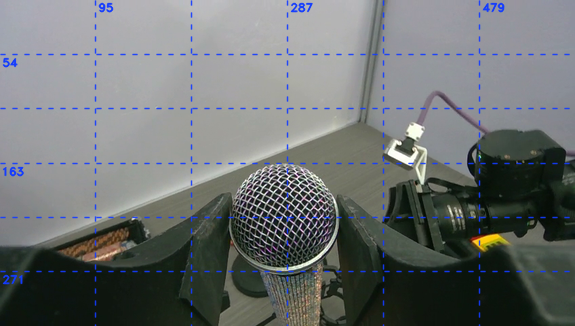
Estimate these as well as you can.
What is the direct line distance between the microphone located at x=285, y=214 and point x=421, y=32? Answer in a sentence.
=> In the real scene, the microphone located at x=285, y=214 and point x=421, y=32 are separated by 34.9 inches, point to point.
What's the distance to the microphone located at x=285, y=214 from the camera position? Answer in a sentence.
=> Along the camera's viewing axis, the microphone located at x=285, y=214 is 4.6 inches out.
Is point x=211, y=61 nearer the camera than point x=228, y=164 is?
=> yes
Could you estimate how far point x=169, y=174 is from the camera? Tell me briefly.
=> The distance from the camera to point x=169, y=174 is 30.2 inches.
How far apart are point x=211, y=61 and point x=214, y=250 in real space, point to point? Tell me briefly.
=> The distance of point x=211, y=61 from point x=214, y=250 is about 27.2 inches.
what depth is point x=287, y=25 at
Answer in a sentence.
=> In this image, the depth of point x=287, y=25 is roughly 30.1 inches.
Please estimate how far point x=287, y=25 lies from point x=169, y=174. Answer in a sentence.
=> A string stretched from point x=287, y=25 to point x=169, y=174 would measure 19.7 inches.
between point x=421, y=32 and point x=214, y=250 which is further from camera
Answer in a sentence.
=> Of point x=421, y=32 and point x=214, y=250, the one with the larger depth is point x=421, y=32.
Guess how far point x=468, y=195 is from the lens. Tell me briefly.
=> The camera is separated from point x=468, y=195 by 13.3 inches.
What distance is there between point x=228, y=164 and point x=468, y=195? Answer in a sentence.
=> In the real scene, point x=228, y=164 and point x=468, y=195 are separated by 25.6 inches, point to point.
